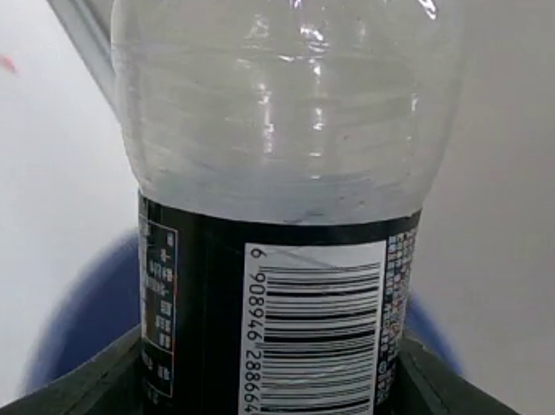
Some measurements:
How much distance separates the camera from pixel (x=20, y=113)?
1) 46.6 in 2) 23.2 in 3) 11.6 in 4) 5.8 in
2
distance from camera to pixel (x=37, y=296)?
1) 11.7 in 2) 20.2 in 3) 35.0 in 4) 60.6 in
2
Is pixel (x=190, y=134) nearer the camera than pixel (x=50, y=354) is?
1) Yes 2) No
1
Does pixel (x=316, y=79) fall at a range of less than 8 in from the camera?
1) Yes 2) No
1
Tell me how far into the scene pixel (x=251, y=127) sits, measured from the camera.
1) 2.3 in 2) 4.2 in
2
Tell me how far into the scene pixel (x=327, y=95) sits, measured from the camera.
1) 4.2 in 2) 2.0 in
1
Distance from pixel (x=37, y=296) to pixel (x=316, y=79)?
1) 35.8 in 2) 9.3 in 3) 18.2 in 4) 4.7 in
3
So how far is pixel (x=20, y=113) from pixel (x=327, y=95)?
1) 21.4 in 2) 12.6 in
1
